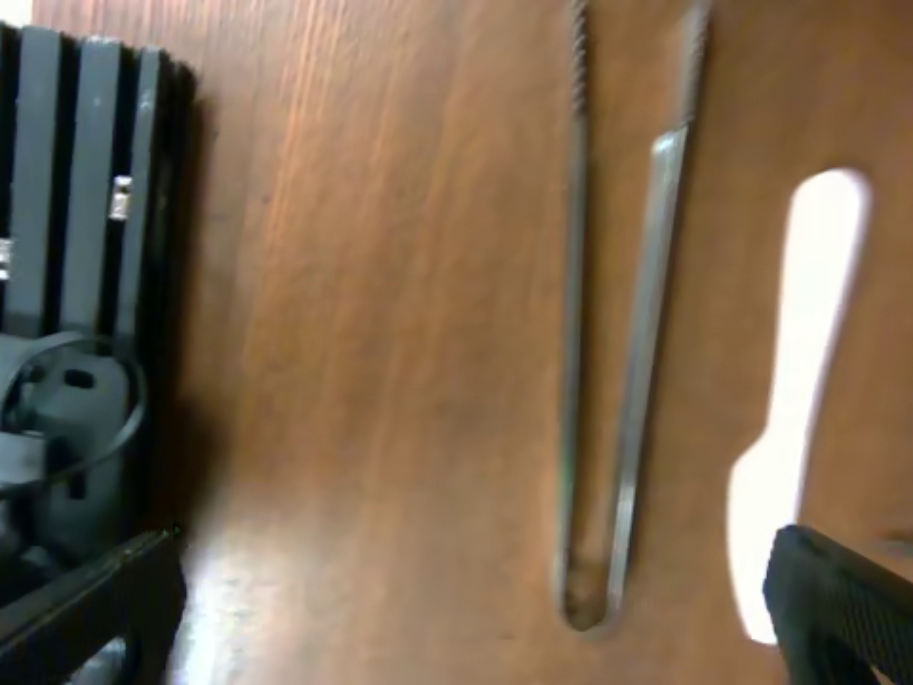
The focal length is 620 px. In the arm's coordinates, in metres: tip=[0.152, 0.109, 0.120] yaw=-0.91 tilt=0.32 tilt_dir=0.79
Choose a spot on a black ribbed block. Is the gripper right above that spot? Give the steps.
Black ribbed block: at (80, 174)
Spot straight below the gripper: (491, 385)
Gap right in the image ≈ -0.137 m
Gap up in the image ≈ 0.073 m
Image right, in the arm's axes = (cos(yaw), sin(yaw)) = (cos(-0.91), sin(-0.91)) = (0.614, -0.790)
Image up, in the arm's axes = (-sin(yaw), cos(yaw)) = (0.790, 0.614)
Move = gap right × image right + gap up × image up = -0.137 × (0.614, -0.790) + 0.073 × (0.790, 0.614) = (-0.026, 0.153) m
Target = tip + move = (0.152, 0.109) + (-0.026, 0.153) = (0.126, 0.262) m
Length of the move = √((-0.026)² + 0.153²) = 0.155 m
Lined up (within 0.02 m)? 0.155 ≥ 0.02, so no
